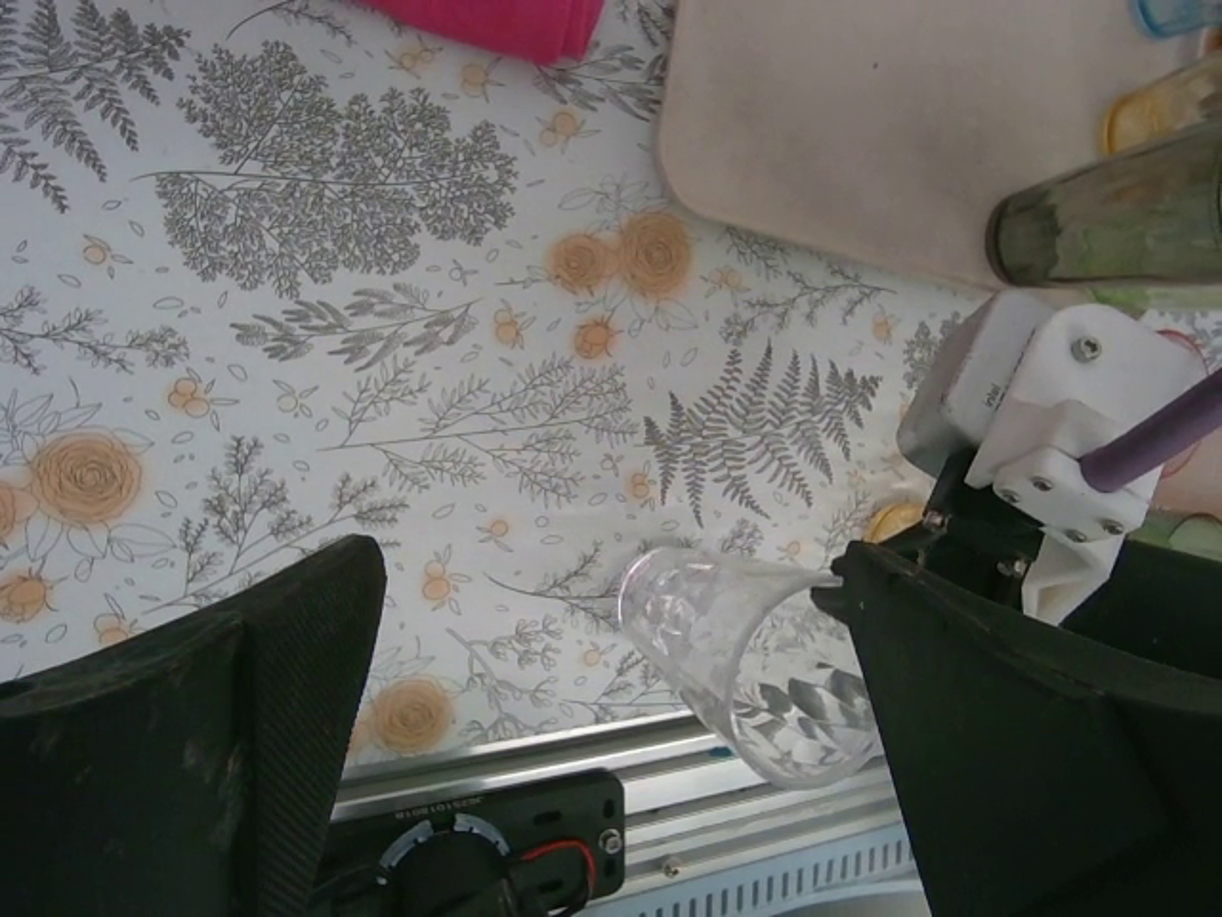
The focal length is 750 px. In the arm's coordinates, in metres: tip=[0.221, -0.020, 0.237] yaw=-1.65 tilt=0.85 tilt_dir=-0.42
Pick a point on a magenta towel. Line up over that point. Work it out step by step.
Magenta towel: pixel (537, 29)
Spot straight below the gripper: (448, 463)
Error right in the picture ~ 0.039 m
Error up in the picture ~ 0.196 m
Picture right, in the arm's axes = (cos(yaw), sin(yaw)) = (cos(-1.65), sin(-1.65)) = (-0.079, -0.997)
Picture up, in the arm's axes = (-sin(yaw), cos(yaw)) = (0.997, -0.079)
Move = error right * picture right + error up * picture up = 0.039 * (-0.079, -0.997) + 0.196 * (0.997, -0.079) = (0.192, -0.054) m
Target = tip + move = (0.221, -0.020) + (0.192, -0.054) = (0.413, -0.074) m
Length of the move = sqrt(0.192**2 + (-0.054)**2) = 0.199 m
Lined up already (within 0.02 m)? 0.199 >= 0.02, so no
